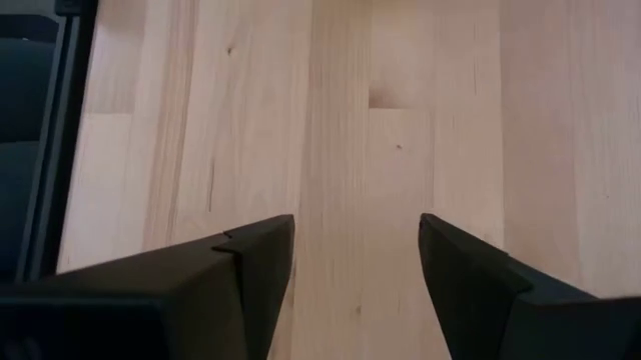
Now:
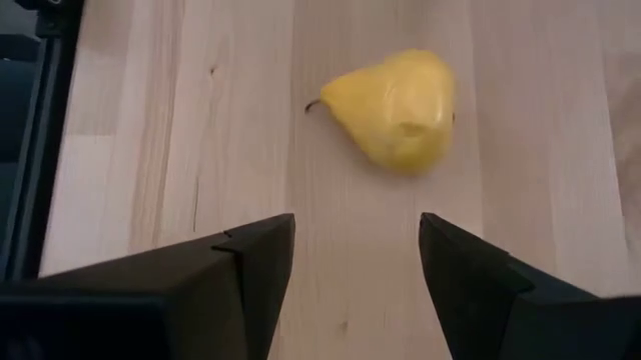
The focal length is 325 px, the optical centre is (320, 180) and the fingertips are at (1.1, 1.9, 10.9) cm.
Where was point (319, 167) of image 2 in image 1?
[336, 150]
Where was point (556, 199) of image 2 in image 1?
[580, 184]
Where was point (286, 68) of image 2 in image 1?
[305, 49]
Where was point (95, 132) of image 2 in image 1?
[113, 110]
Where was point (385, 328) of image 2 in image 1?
[399, 314]
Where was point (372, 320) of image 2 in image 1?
[386, 306]
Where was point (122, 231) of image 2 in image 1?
[139, 212]
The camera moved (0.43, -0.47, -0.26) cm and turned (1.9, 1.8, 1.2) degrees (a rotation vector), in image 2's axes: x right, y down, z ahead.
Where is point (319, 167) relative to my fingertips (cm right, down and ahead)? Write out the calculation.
In image 1: (336, 150)
Lens distortion: small
Corrected for the turn = (336, 150) rotated by (-1.9, -1.8, -1.2) degrees = (325, 161)
Parallax in x = 325 - 319 = 6 px, too small to triangulate
Depth by eye ≈ 24.4 cm
Right of the camera = (x - centre x) * depth / focal length = (319 - 320) * 24.4 / 325 = -0.1 cm
Down from the camera = (y - centre y) * depth / focal length = (167 - 180) * 24.4 / 325 = -1.0 cm
From the fingertips = (right, down, depth) - fingertips = (-0.1, -1.0, 24.4) - (1.1, 1.9, 10.9) = (-1.2, -2.9, 13.5) cm
Between the fingers? no
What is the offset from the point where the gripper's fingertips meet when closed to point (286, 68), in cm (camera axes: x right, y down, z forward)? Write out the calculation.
In image 1: (305, 49)
Lens distortion: small
Corrected for the turn = (305, 49) rotated by (-1.9, -1.8, -1.2) degrees = (292, 62)
Parallax in x = 292 - 286 = 6 px, too small to triangulate
Depth by eye ≈ 26.1 cm
Right of the camera = (x - centre x) * depth / focal length = (286 - 320) * 26.1 / 325 = -2.7 cm
Down from the camera = (y - centre y) * depth / focal length = (68 - 180) * 26.1 / 325 = -9.0 cm
From the fingertips = (right, down, depth) - fingertips = (-2.7, -9.0, 26.1) - (1.1, 1.9, 10.9) = (-3.8, -10.9, 15.2) cm
Between the fingers? no
